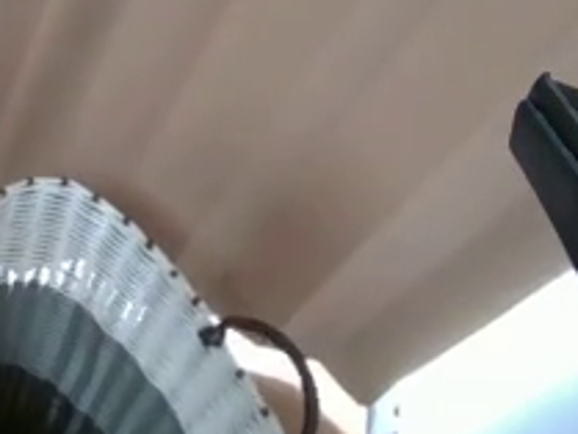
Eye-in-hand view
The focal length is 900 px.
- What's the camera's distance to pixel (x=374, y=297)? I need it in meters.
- Somewhere near 1.257 meters.
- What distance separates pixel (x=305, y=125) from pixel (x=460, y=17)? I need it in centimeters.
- About 21.6 centimeters, straight-line.
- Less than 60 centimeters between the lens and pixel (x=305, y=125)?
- No.
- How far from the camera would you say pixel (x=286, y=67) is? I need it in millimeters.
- 965 millimeters.
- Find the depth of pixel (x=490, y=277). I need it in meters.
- It's roughly 1.148 meters from the lens.
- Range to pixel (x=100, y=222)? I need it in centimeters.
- Roughly 79.7 centimeters from the viewpoint.
